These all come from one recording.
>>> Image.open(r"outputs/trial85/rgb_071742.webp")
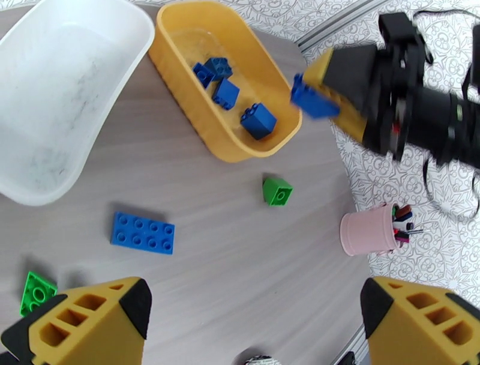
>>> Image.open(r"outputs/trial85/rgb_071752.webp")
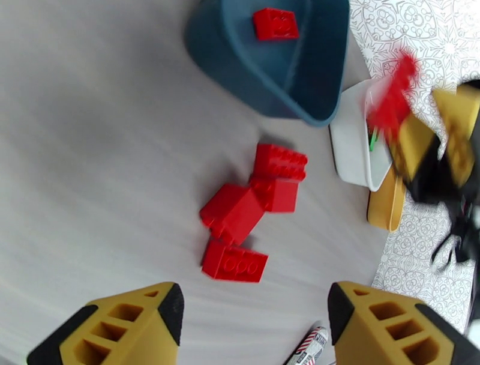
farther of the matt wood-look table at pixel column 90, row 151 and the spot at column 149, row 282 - the spot at column 149, row 282
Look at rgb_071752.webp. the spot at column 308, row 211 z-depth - 13.5 inches
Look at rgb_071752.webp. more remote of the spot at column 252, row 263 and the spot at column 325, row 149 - the spot at column 325, row 149
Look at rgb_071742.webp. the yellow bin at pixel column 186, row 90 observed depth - 10.6 inches
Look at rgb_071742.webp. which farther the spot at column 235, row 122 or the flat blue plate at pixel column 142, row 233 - the spot at column 235, row 122
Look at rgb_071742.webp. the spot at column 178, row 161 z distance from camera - 11.6 inches
